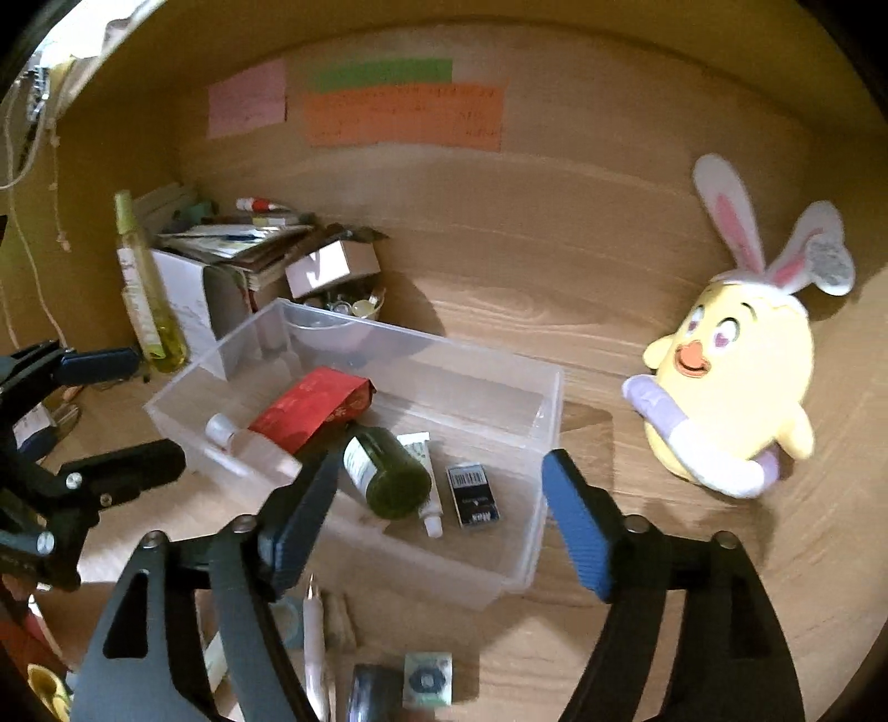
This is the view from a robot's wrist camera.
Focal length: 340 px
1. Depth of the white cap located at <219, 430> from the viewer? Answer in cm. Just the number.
20.1
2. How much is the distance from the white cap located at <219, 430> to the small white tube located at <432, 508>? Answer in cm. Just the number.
15.4
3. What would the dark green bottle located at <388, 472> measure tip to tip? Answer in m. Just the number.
0.061
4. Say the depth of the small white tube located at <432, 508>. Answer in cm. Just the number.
20.4
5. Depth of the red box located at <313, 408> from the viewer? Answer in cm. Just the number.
24.9
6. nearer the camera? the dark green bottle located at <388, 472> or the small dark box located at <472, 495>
dark green bottle
